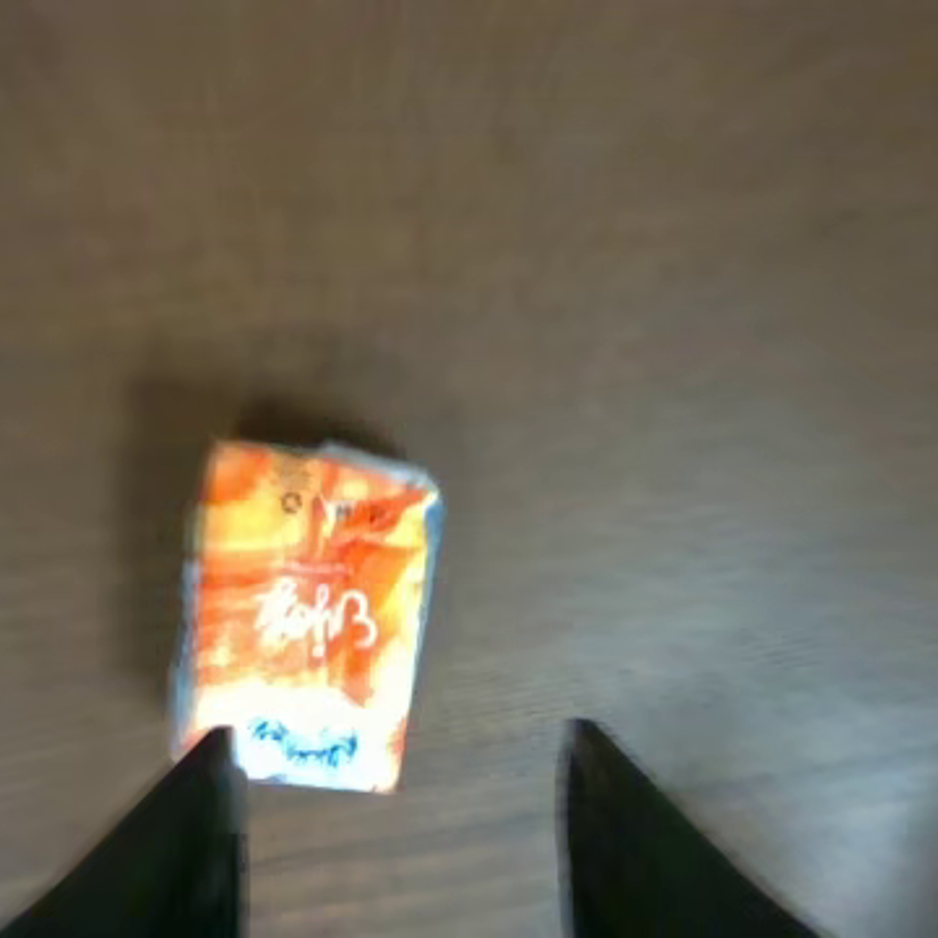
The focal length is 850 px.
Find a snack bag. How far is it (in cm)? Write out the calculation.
Pixel: (316, 530)
Edge pixels: (276, 779), (329, 447)
Apparent size = sqrt((329 - 276)**2 + (779 - 447)**2) = 336 px
Actual size ~ 7.6 cm
Depth = focal length * actual size / apparent size = 850 * 7.6 / 336 = 19.2 cm
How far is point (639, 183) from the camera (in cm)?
22.0
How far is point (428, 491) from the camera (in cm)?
19.6
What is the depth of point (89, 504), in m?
0.203
